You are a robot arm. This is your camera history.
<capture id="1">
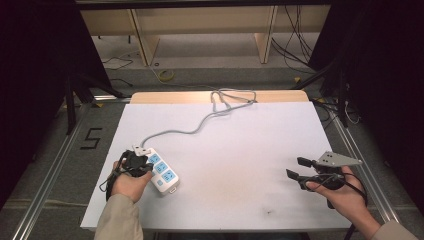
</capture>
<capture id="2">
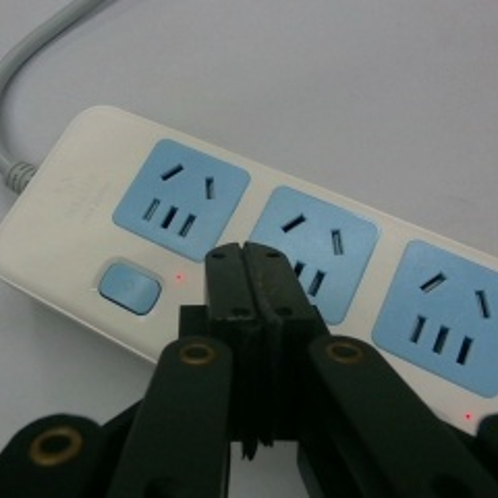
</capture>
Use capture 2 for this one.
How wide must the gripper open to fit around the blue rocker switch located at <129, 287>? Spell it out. twelve millimetres
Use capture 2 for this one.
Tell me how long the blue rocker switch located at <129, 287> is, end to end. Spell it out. eighteen millimetres
